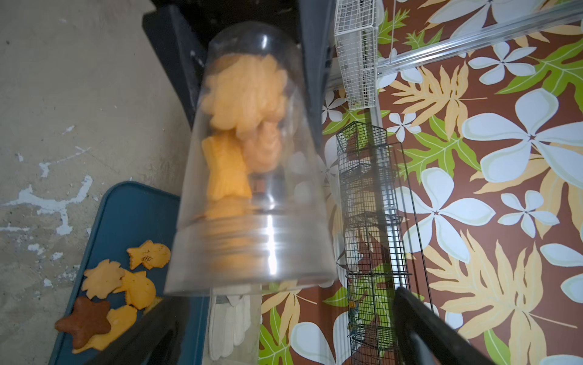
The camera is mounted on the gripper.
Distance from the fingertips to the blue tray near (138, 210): 0.323 m.
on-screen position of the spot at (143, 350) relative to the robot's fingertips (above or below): Below.
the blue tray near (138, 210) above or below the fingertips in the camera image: Above.
